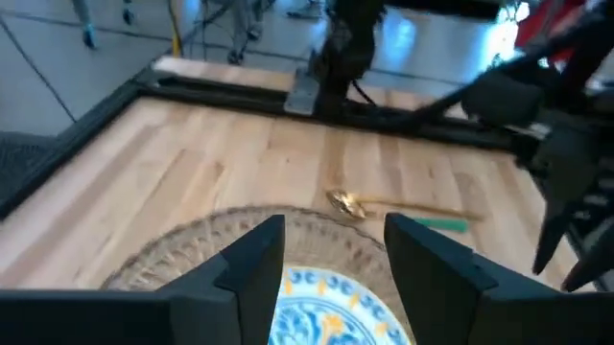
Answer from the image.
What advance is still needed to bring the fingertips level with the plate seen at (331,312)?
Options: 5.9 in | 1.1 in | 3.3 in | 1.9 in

5.9 in

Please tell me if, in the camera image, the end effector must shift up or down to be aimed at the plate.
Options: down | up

down

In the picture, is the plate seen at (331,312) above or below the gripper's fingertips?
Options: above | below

below

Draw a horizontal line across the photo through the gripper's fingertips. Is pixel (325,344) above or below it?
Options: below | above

below

